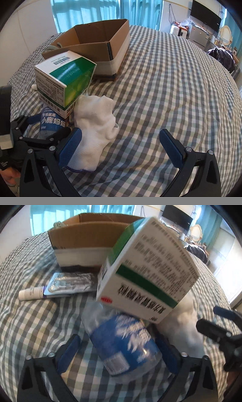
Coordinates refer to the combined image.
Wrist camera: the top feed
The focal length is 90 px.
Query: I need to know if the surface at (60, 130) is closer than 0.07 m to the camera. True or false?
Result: false
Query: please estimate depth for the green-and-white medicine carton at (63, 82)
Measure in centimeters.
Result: roughly 10.0 cm
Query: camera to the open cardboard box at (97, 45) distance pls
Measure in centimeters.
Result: roughly 13.8 cm
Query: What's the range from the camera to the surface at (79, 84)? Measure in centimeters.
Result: roughly 13.0 cm
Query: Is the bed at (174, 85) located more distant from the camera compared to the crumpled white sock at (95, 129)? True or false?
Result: true
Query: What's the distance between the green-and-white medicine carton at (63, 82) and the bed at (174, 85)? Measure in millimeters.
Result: roughly 229 mm
